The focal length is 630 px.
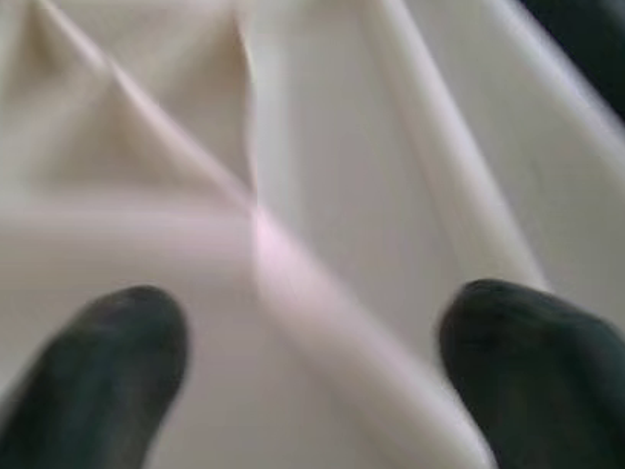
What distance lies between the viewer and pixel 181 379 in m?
0.09

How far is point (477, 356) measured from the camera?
0.09 meters

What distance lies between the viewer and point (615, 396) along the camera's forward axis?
6.6 cm

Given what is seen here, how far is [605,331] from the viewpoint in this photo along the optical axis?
0.07m

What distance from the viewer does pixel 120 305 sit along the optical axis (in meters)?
0.09

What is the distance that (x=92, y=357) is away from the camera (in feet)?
0.23

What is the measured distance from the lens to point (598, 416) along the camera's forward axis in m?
0.07

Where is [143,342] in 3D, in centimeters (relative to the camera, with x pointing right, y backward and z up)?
(-2.2, -7.9, -1.4)

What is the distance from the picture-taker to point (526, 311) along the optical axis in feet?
0.27

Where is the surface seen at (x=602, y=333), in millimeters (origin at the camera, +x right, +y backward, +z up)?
(33, -74, -11)

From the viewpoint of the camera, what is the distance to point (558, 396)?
70mm
